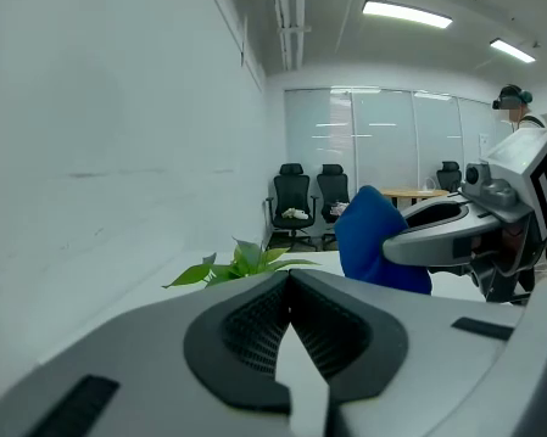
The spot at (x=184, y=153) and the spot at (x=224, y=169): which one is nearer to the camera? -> spot at (x=184, y=153)
